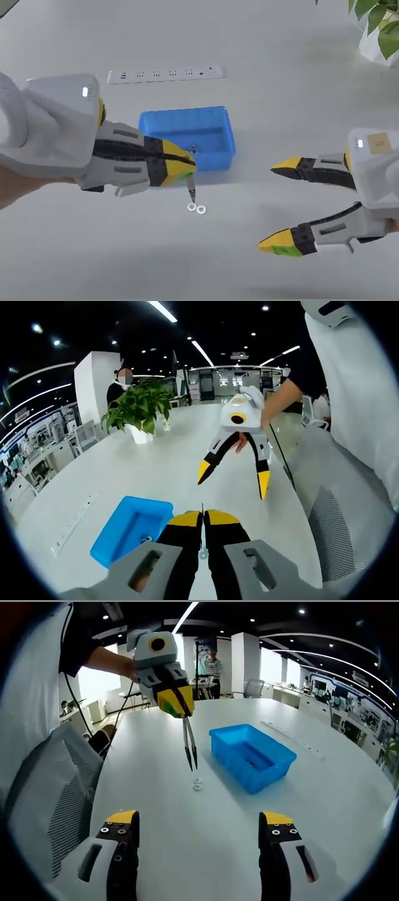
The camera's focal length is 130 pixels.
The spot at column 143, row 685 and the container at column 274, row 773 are 248 mm apart.
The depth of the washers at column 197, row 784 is 233 mm.
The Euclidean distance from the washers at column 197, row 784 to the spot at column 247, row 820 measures 107 mm.
